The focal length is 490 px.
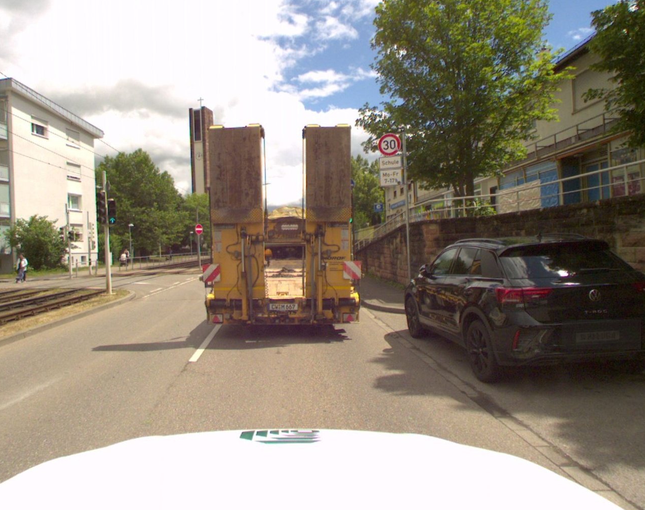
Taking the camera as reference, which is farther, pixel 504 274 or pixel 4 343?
pixel 4 343

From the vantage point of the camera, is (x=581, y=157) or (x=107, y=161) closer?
(x=581, y=157)

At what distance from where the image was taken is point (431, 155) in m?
16.1

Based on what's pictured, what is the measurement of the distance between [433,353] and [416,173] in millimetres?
10292

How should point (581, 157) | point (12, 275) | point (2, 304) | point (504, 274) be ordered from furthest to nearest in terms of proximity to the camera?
1. point (12, 275)
2. point (581, 157)
3. point (2, 304)
4. point (504, 274)

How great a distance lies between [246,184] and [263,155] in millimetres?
624

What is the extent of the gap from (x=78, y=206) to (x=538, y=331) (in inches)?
1723

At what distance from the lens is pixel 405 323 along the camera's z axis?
909 centimetres

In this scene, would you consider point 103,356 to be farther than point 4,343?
No

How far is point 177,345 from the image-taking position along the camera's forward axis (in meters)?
7.48

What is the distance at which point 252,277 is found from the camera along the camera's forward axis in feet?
25.6

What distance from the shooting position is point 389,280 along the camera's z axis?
16.2 m

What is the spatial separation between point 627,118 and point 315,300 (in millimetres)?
7835

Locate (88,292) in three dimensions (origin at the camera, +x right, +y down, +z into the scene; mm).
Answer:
(-9118, 1412, 18066)

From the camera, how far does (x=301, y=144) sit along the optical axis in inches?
313

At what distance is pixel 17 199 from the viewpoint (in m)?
33.7

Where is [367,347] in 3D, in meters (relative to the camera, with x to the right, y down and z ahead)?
(0.63, 1.37, 7.49)

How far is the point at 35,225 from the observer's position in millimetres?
32005

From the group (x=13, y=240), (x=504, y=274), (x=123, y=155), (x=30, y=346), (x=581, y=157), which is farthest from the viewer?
(x=123, y=155)

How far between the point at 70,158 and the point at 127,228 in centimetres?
1696

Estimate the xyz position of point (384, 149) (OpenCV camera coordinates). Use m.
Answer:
(1.56, -2.76, 13.17)

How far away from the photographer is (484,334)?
5.35m

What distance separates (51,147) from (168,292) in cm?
2857
